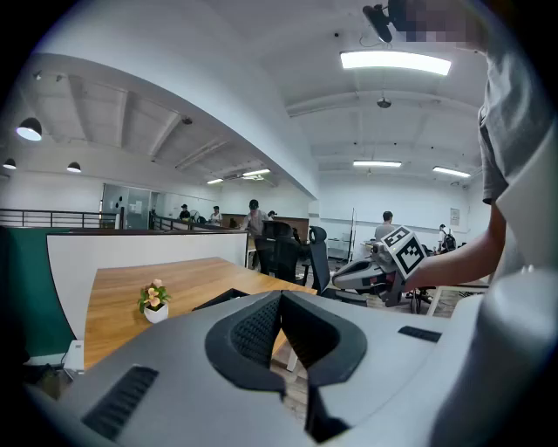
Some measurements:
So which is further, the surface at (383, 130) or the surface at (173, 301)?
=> The surface at (383, 130)
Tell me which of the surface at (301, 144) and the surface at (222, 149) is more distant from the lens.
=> The surface at (222, 149)
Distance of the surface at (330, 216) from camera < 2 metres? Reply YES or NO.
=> NO
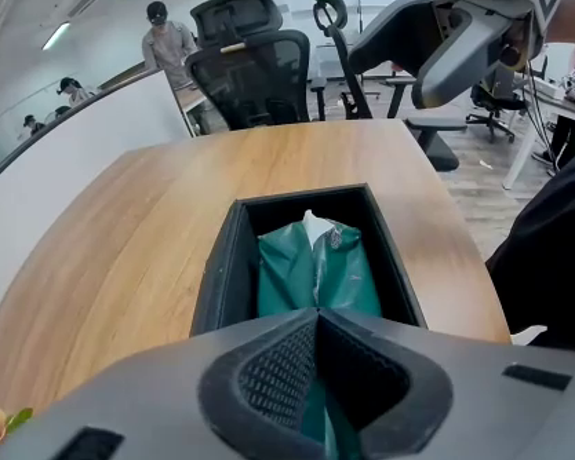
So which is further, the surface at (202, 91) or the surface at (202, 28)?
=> The surface at (202, 91)
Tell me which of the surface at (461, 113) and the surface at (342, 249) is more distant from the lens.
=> The surface at (461, 113)
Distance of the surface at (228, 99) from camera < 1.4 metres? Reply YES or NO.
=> YES
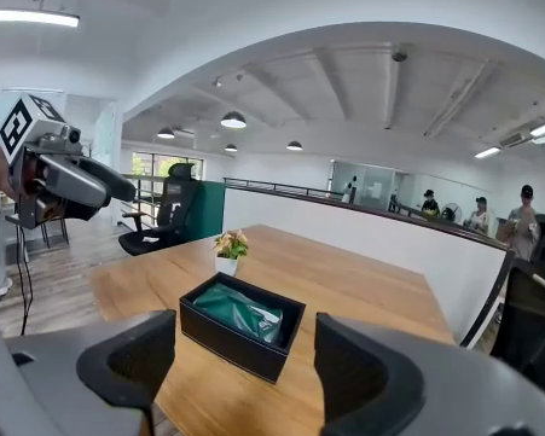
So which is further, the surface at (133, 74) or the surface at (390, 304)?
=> The surface at (133, 74)
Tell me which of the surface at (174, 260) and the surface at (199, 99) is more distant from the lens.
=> The surface at (199, 99)
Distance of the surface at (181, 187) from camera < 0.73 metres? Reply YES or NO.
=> NO
